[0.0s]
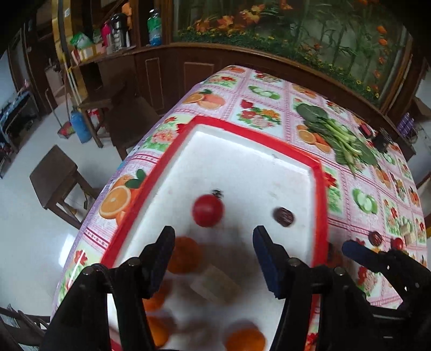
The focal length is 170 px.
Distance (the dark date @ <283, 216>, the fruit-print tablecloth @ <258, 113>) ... 223 mm
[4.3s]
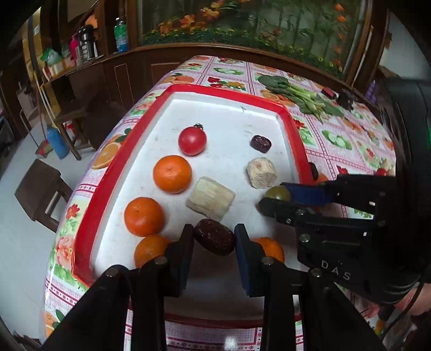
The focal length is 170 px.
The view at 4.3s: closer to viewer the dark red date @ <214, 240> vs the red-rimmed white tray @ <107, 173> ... the dark red date
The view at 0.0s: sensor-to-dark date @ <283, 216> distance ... 169 mm
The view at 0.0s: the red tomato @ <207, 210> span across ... 31 mm
